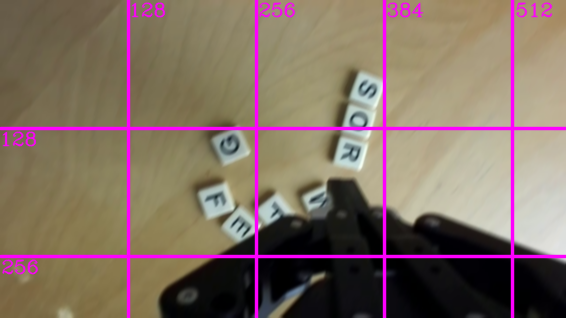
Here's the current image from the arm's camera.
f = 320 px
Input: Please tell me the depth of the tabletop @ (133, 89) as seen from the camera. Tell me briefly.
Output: Measured from the camera, the tabletop @ (133, 89) is 7.7 inches away.
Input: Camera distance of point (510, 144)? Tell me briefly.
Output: The depth of point (510, 144) is 8.6 inches.
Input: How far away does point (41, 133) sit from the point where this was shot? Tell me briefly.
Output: Seen from the camera, point (41, 133) lies at a depth of 7.6 inches.
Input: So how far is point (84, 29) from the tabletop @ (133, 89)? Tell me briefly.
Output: The Euclidean distance from point (84, 29) to the tabletop @ (133, 89) measures 1.7 inches.
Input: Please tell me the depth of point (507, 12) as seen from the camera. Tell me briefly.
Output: From the viewpoint of this photo, point (507, 12) is 8.2 inches away.
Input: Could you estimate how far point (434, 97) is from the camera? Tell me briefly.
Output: Point (434, 97) has a depth from the camera of 8.3 inches.
